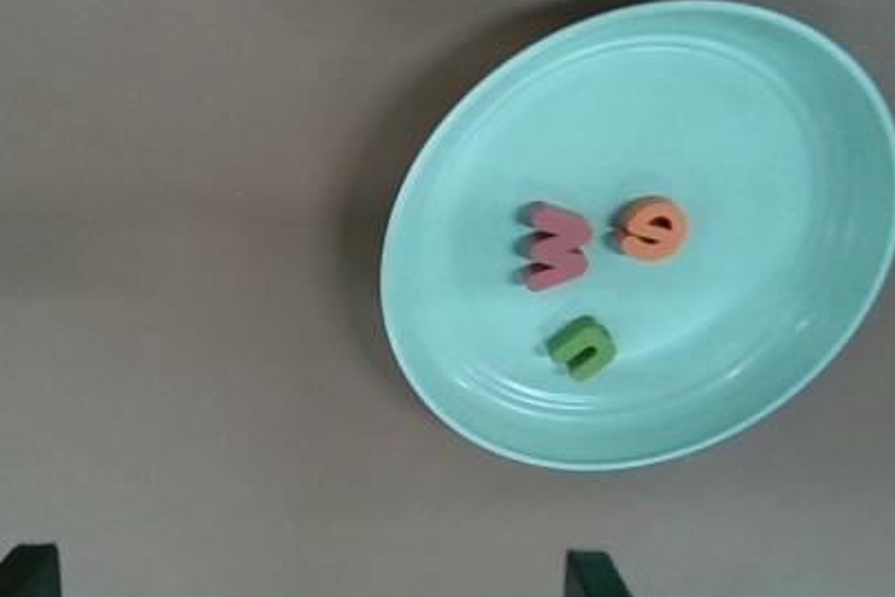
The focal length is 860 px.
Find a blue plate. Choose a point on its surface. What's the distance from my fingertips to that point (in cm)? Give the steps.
Where the fingertips would meet: at (320, 569), depth ~ 16.4 cm
Blue plate: at (712, 105), depth ~ 31.2 cm
Forward = object depth - fingertip depth = 31.2 - 16.4 = 14.8 cm
Right of the fingertips ~ 13.4 cm
Down from the fingertips ~ -11.6 cm
Distance = sqrt(forward**2 + right**2 + down**2) = sqrt(14.8**2 + 13.4**2 + (-11.6)**2) = 23.1 cm
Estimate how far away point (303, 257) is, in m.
0.333
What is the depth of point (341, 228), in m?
0.329
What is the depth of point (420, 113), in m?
0.310
